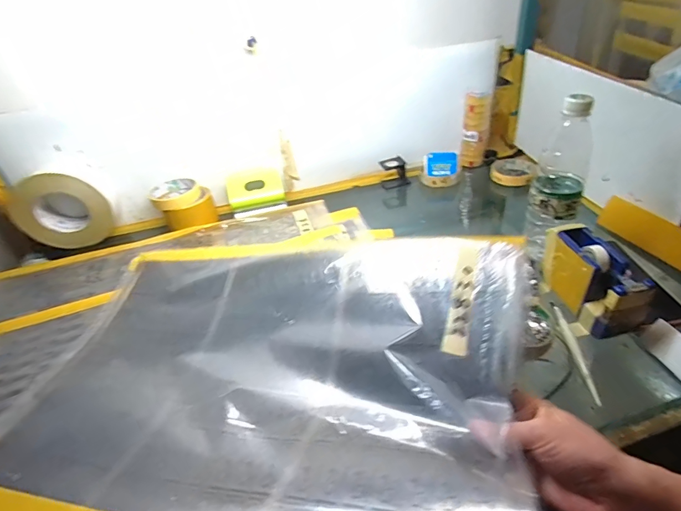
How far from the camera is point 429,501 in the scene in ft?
0.88

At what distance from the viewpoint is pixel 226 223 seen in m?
0.75

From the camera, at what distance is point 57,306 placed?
61.7cm

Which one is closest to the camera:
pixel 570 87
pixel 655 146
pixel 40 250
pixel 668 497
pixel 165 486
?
pixel 668 497

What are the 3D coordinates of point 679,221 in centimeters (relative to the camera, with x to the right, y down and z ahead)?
(48.0, -4.8, 53.1)

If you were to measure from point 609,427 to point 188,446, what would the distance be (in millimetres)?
401

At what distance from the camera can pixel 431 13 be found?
37.81 inches

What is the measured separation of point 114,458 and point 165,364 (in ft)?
0.35

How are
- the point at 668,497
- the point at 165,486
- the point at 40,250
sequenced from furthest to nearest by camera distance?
the point at 40,250
the point at 165,486
the point at 668,497

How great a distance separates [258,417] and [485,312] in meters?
0.23

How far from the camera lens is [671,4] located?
2.067 ft

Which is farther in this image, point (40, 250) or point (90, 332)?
point (40, 250)

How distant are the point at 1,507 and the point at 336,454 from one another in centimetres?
29.0

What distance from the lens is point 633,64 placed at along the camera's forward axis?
2.519 ft

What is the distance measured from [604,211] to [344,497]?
0.62 metres

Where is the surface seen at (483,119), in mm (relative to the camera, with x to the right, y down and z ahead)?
(300, -284, 813)

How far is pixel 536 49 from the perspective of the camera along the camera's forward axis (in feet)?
2.57

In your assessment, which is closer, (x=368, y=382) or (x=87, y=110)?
(x=368, y=382)

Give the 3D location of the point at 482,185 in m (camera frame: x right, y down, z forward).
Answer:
(0.363, -0.178, 0.992)

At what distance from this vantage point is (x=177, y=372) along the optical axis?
44.8cm

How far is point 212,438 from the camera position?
0.37 metres

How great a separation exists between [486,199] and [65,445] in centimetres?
95.0

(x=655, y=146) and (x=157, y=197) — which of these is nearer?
(x=655, y=146)
